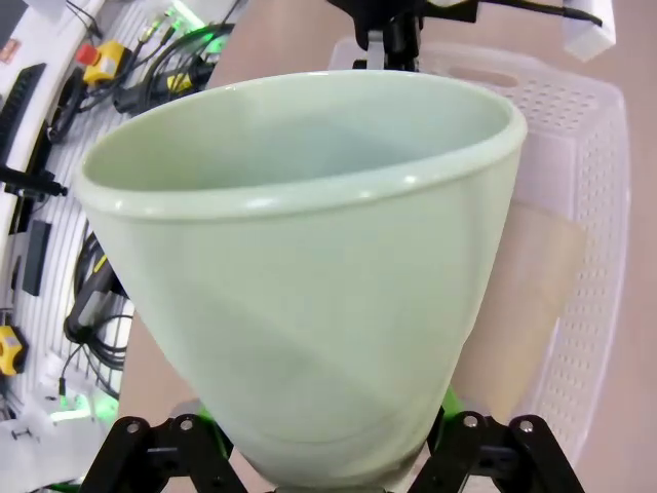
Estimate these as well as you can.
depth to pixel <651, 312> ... 223 millimeters
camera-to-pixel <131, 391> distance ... 332 millimeters
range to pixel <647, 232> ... 231 millimeters
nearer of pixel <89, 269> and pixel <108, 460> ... pixel <108, 460>
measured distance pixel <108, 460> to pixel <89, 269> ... 579 millimeters
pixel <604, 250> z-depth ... 198 millimeters
